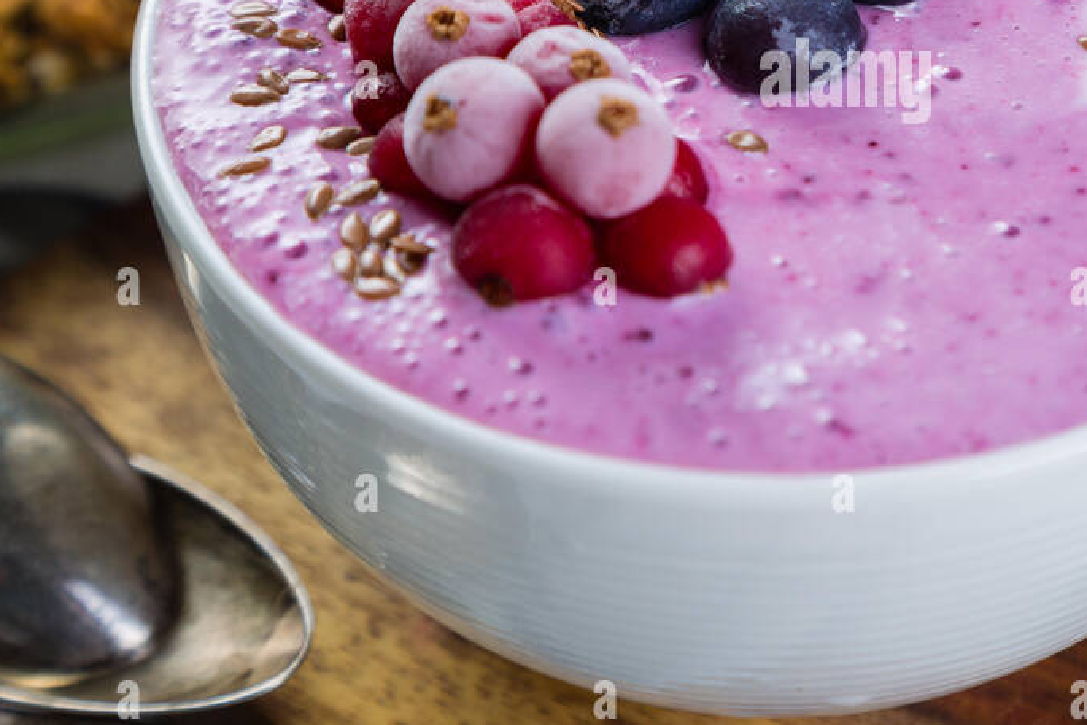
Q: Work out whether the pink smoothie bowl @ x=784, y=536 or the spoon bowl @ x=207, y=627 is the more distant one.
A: The spoon bowl.
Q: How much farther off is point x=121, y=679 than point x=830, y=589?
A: 5.8 centimetres.
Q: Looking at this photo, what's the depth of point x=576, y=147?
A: 28.0 centimetres.
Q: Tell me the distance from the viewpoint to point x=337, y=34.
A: 30.8 centimetres.
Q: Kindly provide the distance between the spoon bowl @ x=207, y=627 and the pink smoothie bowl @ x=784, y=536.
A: 9.5 centimetres.
